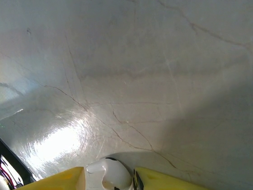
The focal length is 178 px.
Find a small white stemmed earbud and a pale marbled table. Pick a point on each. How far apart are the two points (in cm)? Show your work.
Small white stemmed earbud: at (113, 177), depth ≈ 8.7 cm
Pale marbled table: at (144, 90), depth ≈ 6.8 cm
Offset in the image plane ≈ 4.2 cm
Depth offset = 8.7 - 6.8 = 1.9 cm
Straight-line distance = √(offset in the image plane² + depth offset²) = √(4.2² + 1.9²) = 4.6 cm
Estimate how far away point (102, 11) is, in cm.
6.6
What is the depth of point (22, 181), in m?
0.23
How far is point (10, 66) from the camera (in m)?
0.13
